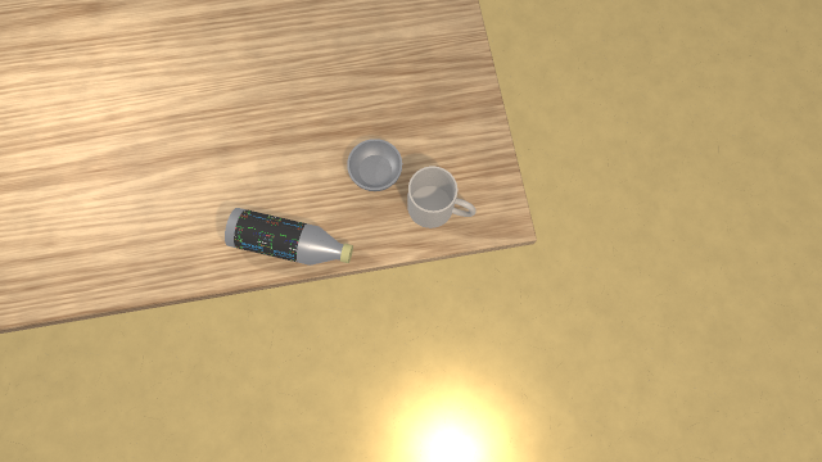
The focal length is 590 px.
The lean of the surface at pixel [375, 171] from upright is 90°.
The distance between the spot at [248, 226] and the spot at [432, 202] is 30.3 centimetres.
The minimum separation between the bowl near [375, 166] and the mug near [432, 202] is 2.9 centimetres.
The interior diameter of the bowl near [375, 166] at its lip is 8.6 centimetres.
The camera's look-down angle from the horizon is 74°.
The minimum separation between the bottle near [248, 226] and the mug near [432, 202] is 11.0 centimetres.
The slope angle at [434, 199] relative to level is 0°.
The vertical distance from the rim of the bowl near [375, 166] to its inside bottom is 2.6 centimetres.
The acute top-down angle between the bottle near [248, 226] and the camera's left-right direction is 13°.
